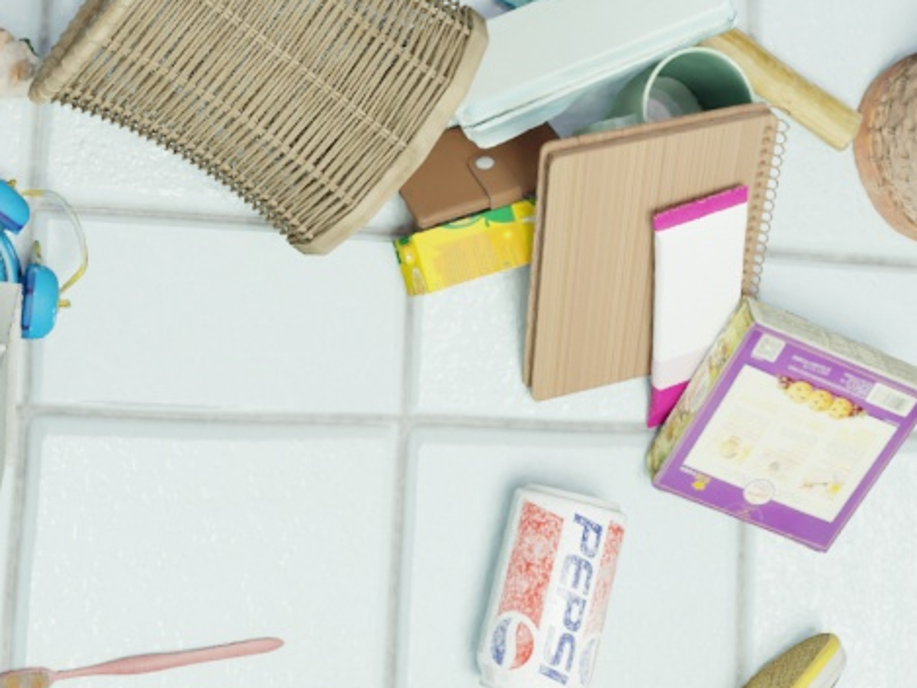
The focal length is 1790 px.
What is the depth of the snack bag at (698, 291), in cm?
120.6
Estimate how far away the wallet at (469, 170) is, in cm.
120.5
